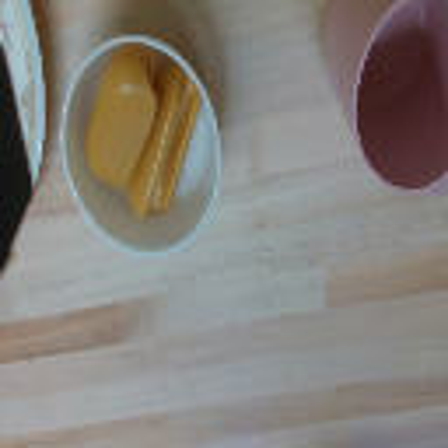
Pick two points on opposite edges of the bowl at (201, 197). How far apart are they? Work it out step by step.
True size ~ 11.1 cm
Edge pixels: (64, 145), (218, 145)
Size in pixels = 218 - 64 = 154 px
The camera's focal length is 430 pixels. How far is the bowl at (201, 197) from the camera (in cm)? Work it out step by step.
Distance from the camera = focal length * true size / size in pixels = 430 * 11.1 / 154 = 31.0 cm
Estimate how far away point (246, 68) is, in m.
0.323
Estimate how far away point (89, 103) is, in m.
0.316
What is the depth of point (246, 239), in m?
0.376
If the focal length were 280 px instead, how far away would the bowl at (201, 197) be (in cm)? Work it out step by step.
Distance from the camera = focal length * true size / size in pixels = 280 * 11.1 / 154 = 20.2 cm
